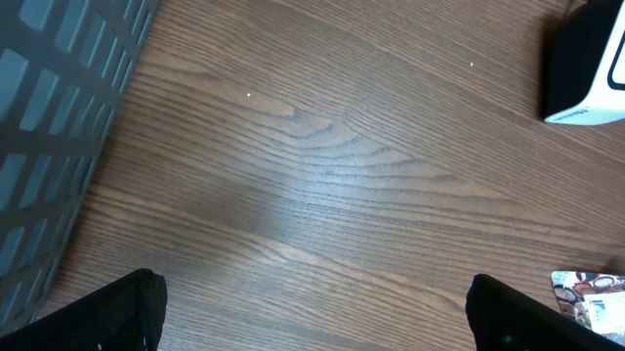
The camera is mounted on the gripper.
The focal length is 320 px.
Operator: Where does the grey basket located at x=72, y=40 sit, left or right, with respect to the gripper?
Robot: Left
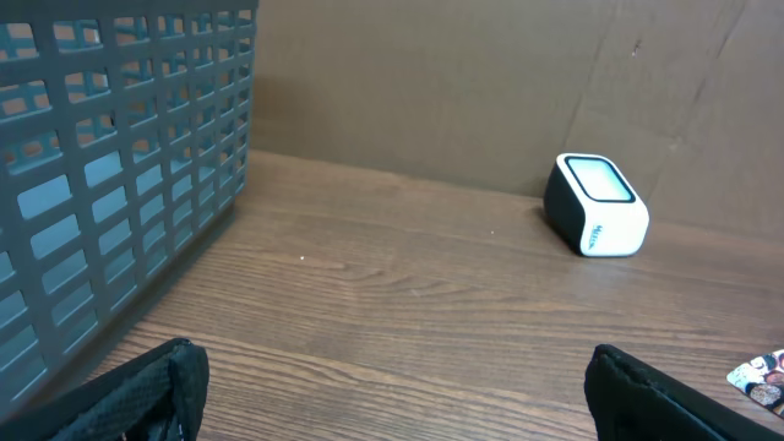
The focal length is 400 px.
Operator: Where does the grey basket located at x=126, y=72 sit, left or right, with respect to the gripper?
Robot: Left
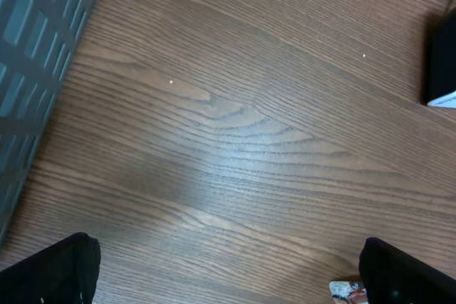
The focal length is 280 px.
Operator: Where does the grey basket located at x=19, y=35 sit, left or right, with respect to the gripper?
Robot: Left
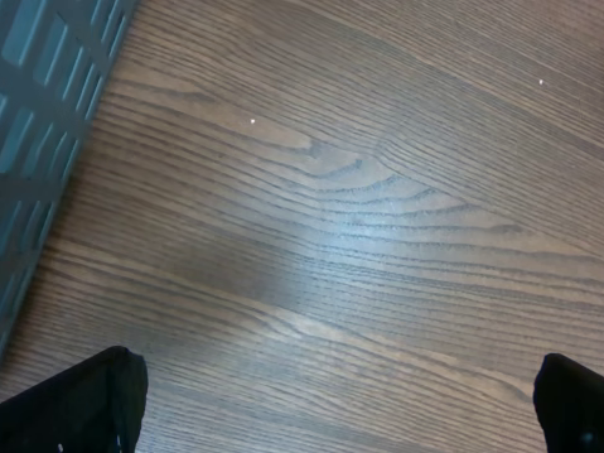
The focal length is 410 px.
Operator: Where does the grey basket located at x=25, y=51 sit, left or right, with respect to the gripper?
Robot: Left
